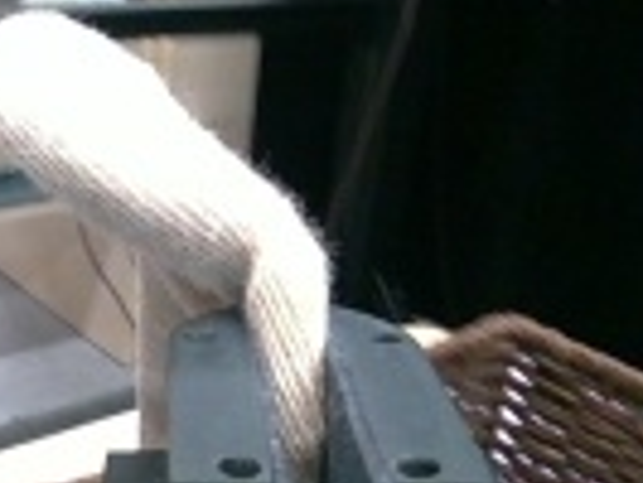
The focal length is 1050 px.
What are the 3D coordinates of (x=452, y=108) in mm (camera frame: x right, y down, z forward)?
(191, -199, 1664)

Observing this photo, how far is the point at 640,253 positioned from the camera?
1.43 meters

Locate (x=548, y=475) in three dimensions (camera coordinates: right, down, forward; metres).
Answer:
(0.098, 0.103, 0.468)

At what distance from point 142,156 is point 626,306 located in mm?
1432

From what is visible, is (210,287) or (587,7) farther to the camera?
(587,7)

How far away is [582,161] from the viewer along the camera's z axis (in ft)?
4.90

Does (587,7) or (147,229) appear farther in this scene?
(587,7)

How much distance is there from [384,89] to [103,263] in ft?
1.96

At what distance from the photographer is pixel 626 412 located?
0.44 meters

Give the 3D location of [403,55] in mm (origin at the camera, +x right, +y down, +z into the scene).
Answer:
(112, -267, 1580)

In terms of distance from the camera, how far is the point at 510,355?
0.47m

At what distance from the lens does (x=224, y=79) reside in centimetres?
174.8

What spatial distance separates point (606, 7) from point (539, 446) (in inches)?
42.50

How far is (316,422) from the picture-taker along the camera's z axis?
9.6 centimetres

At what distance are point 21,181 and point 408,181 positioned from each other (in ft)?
1.98

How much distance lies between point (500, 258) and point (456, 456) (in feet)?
5.17

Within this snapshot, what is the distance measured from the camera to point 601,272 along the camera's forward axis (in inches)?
58.39

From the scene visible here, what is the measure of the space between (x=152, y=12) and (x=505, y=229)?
2.036 feet

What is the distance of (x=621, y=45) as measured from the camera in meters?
1.43

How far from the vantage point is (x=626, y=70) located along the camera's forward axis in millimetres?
1428
